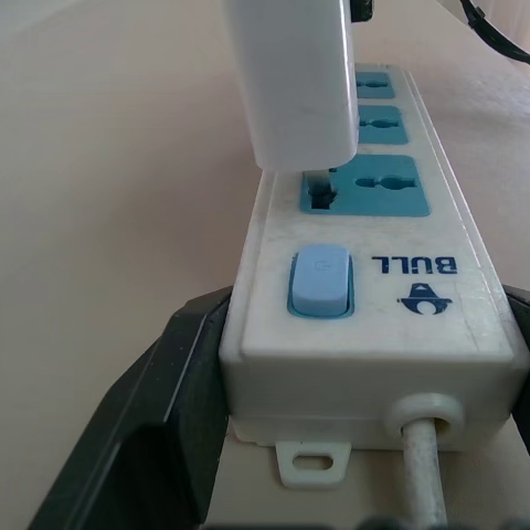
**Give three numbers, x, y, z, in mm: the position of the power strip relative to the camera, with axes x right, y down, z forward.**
[9, 11, 81]

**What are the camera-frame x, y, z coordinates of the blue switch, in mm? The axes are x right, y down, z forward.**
[0, 5, 83]

